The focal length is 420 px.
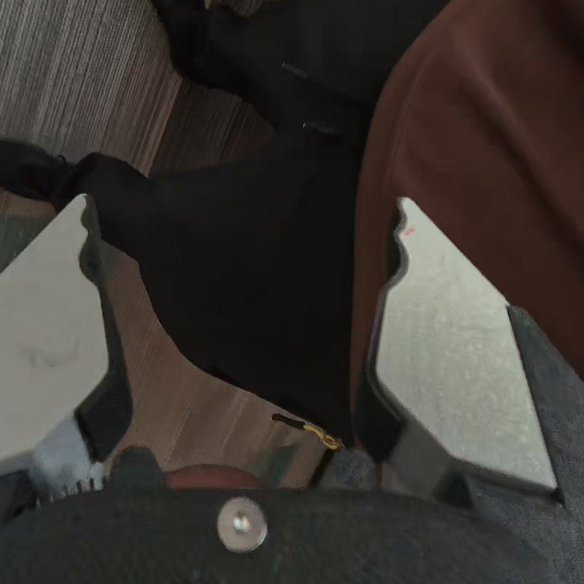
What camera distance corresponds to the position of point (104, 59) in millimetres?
775

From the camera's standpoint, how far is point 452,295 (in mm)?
94

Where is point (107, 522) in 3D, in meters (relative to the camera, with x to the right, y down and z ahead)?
(-0.023, 0.027, 0.052)

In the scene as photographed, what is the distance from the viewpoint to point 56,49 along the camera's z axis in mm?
714

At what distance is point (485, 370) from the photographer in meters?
0.080

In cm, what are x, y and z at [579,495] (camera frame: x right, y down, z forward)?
(3.8, 2.6, 6.6)

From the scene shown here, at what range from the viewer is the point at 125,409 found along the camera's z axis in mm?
77

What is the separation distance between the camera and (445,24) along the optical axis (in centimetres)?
23.6

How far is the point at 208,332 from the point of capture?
407 millimetres

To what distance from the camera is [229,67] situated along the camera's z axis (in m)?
0.517

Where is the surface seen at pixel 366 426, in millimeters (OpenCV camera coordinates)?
(12, 23, 81)

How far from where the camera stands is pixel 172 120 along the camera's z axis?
0.936 metres
